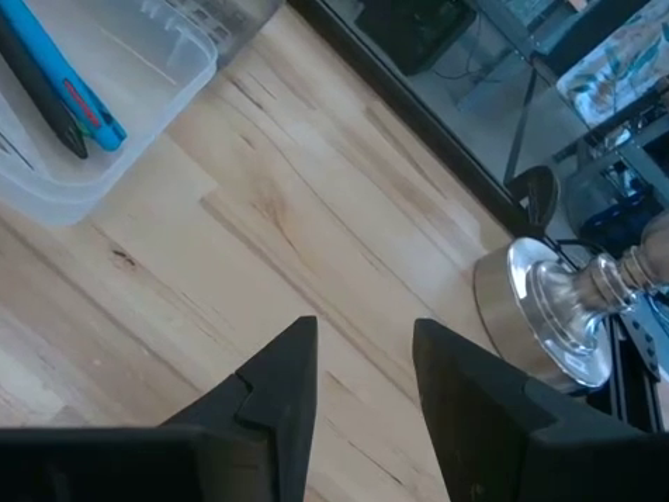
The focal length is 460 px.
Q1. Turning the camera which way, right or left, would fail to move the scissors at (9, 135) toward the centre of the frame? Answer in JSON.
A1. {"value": "right"}

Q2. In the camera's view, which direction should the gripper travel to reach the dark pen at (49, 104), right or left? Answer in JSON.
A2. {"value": "left"}

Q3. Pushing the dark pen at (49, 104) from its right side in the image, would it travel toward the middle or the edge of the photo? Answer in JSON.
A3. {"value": "the edge"}

